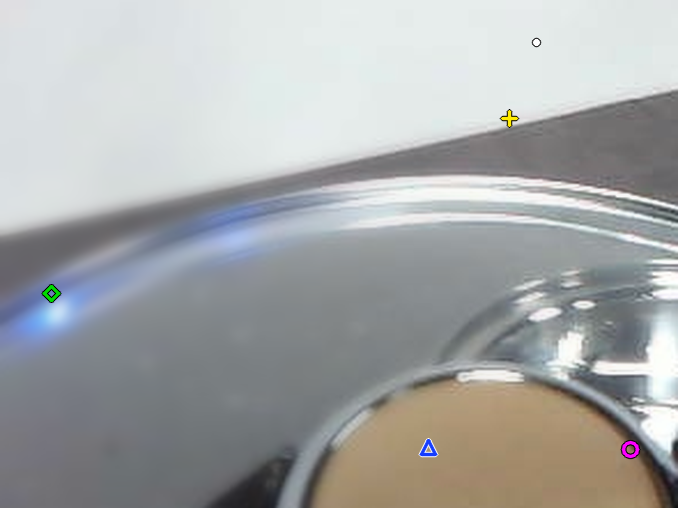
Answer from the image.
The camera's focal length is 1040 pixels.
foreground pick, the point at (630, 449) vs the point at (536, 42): the point at (630, 449)
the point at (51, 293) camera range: 198 millimetres
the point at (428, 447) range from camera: 106 millimetres
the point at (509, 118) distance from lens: 946 millimetres
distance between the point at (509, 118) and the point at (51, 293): 787 millimetres
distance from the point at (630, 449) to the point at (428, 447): 21 millimetres
